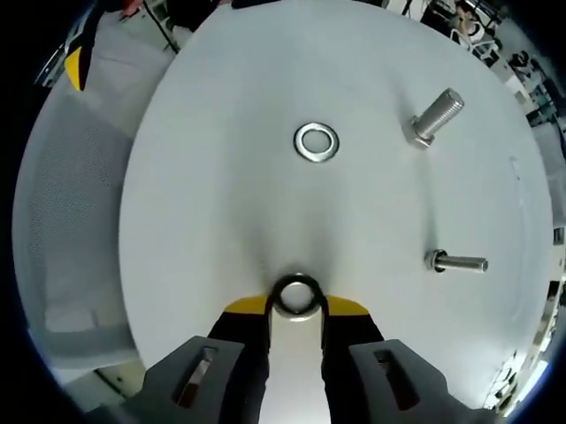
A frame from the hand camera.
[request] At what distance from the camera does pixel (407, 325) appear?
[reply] Around 12.0cm.
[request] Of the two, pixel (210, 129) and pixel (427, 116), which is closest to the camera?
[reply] Pixel (427, 116) sits closer.
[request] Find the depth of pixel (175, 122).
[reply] Around 15.0cm.
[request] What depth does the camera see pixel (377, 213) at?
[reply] Roughly 13.3cm.
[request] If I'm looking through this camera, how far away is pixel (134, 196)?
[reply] 14.1cm.
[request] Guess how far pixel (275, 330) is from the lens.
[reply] Close to 12.3cm.
